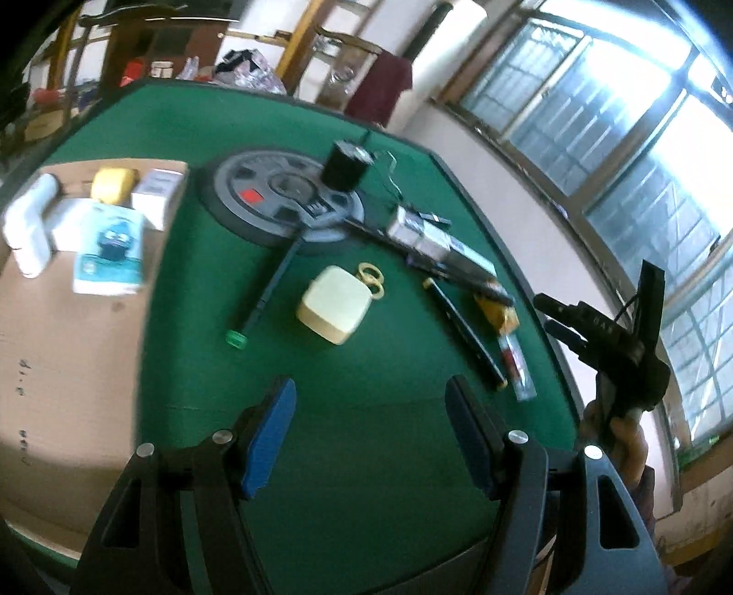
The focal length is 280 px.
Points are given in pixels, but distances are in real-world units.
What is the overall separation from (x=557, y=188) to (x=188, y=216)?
1421mm

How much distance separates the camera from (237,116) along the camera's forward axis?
35.7cm

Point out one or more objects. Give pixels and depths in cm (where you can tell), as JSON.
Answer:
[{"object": "round disc", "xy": [283, 192], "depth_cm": 29.0}, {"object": "cardboard sheet", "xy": [68, 366]}, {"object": "square case", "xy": [334, 305], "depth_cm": 20.9}, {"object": "cylinder", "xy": [344, 167], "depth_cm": 31.8}, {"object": "green table", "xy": [367, 458], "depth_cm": 17.4}]

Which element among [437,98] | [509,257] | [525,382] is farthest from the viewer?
[437,98]

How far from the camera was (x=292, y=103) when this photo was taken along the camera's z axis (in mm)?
491

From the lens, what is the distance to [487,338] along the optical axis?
320mm

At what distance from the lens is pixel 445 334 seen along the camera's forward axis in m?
0.286

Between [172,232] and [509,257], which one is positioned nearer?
[172,232]

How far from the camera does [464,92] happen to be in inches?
58.00

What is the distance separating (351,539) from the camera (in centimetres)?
13.4

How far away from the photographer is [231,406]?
15.1 cm

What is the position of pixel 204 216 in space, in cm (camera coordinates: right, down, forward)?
(-15.1, -8.8, 21.9)

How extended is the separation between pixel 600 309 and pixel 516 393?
938mm

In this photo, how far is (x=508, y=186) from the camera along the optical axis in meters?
1.188

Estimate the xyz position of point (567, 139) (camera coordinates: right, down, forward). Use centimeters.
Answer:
(106.5, -91.4, 100.9)

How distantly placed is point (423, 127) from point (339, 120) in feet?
4.851

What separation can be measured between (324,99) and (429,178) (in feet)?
2.787

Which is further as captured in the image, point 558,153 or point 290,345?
point 558,153
